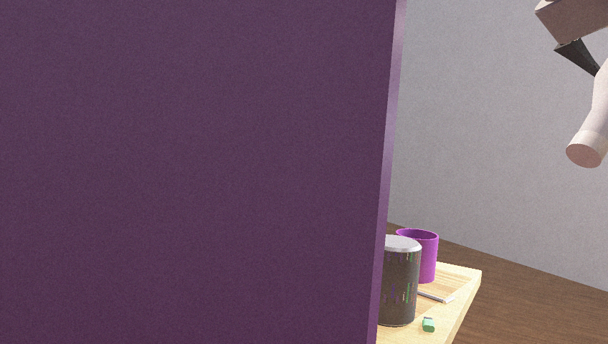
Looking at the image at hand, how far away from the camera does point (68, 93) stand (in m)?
0.409

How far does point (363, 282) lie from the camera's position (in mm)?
310

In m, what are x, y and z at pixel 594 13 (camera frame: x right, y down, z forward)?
(0.256, -0.139, 0.450)

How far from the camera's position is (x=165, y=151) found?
369 mm

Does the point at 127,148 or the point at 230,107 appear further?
the point at 127,148

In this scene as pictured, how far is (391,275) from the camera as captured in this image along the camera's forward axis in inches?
26.43

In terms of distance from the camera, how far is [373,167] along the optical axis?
11.78 inches

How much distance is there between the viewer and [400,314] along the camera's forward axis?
680mm

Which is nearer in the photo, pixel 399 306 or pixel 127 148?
pixel 127 148

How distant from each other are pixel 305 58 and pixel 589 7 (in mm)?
295

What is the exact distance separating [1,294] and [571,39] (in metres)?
0.587

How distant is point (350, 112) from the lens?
11.90 inches

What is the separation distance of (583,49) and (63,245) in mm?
520

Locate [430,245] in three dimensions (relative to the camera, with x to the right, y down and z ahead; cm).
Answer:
(21.1, 12.3, 85.3)

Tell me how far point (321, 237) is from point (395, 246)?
1.231ft

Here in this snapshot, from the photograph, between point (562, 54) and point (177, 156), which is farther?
point (562, 54)

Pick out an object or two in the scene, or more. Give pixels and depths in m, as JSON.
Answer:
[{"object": "hex key", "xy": [436, 298], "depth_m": 0.786}, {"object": "USB stick", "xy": [428, 325], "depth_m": 0.678}, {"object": "can", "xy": [399, 281], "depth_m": 0.672}]

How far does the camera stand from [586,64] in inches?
20.23
